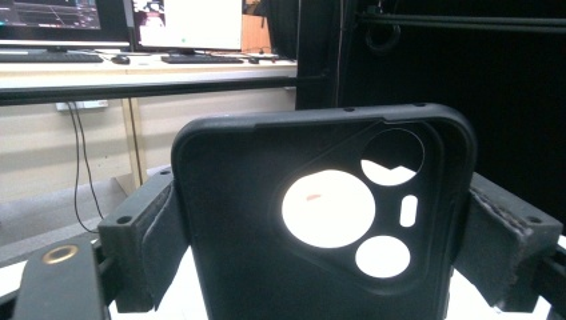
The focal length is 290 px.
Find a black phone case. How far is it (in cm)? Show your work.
Location: (271, 276)
Endpoints: (187, 218), (461, 210)
Size in pixels = √((461 − 187)² + (218 − 210)²) = 274 px
True size ≈ 7.8 cm
Distance = focal length × true size ÷ size in pixels = 290 × 7.8 ÷ 274 = 8.3 cm
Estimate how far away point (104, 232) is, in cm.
6.4
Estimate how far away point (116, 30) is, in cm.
143.5
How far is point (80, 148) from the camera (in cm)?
121.6
